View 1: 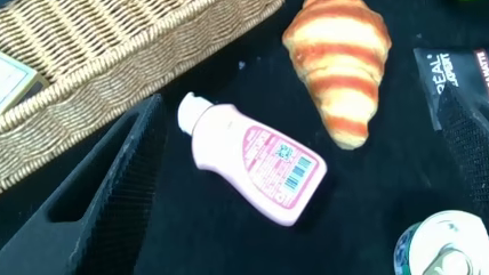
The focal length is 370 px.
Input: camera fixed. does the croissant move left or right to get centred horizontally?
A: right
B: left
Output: B
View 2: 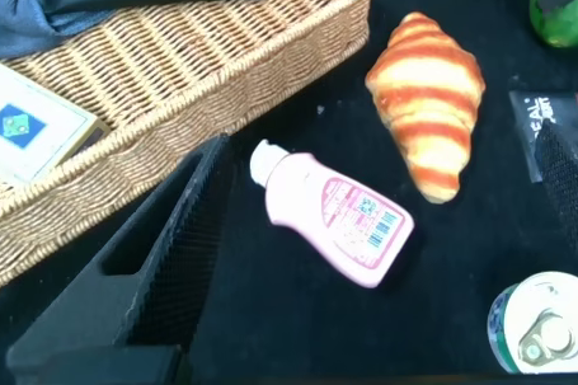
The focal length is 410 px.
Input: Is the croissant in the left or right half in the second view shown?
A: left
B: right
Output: B
